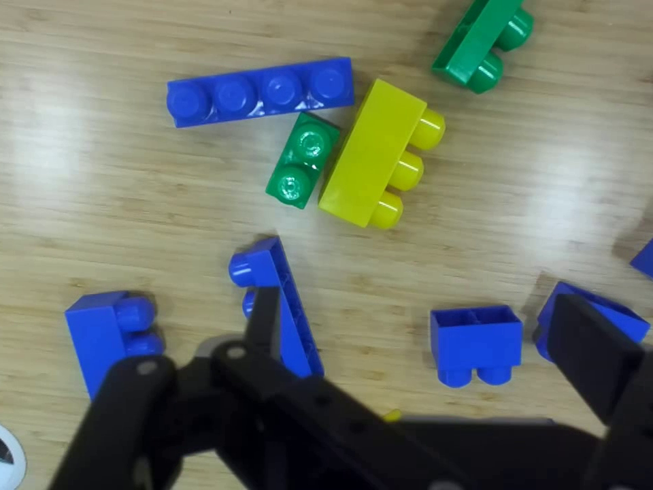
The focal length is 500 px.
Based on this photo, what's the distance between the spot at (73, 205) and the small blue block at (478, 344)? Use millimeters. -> Around 332mm, point to point.
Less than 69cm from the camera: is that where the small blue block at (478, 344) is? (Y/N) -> Y
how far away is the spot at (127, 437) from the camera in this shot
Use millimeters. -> 86mm from the camera.
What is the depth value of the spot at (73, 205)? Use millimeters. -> Around 390mm.
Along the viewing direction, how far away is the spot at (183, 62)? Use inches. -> Around 14in.
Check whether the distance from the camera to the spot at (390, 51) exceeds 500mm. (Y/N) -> N
